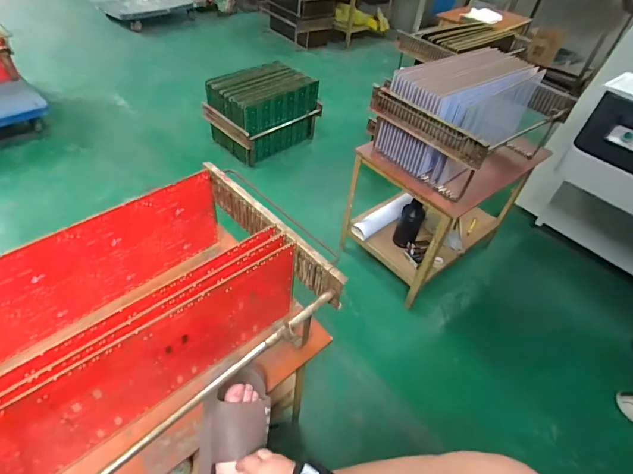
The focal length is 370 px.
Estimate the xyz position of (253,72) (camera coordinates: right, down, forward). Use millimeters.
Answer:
(-357, -931, 2102)

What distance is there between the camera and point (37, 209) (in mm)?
1690

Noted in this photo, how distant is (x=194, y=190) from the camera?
780mm

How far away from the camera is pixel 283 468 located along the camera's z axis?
0.491 metres

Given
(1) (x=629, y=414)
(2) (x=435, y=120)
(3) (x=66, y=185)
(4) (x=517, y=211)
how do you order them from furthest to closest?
(4) (x=517, y=211) > (3) (x=66, y=185) > (1) (x=629, y=414) > (2) (x=435, y=120)

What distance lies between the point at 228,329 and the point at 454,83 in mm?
981

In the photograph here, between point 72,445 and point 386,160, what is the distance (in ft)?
3.622

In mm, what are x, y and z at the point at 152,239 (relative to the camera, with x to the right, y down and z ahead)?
(-337, 5, 764)

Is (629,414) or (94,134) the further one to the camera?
(94,134)

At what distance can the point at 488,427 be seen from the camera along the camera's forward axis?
1.209 metres

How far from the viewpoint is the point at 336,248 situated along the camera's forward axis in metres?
1.771

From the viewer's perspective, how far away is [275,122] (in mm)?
2039

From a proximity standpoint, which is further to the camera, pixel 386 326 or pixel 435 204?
pixel 386 326

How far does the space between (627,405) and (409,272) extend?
2.588ft

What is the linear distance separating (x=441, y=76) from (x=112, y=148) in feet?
5.253

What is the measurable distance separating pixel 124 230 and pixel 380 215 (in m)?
1.008

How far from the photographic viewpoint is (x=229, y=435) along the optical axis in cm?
59.5

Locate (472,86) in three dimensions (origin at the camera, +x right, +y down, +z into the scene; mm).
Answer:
(467, -453, 1120)

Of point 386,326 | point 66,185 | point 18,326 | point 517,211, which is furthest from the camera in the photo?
point 517,211

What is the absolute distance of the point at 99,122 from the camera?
6.451ft

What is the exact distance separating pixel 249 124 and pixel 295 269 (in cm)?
141.4

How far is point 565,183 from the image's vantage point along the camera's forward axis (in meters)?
1.619

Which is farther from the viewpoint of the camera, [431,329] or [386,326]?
[386,326]
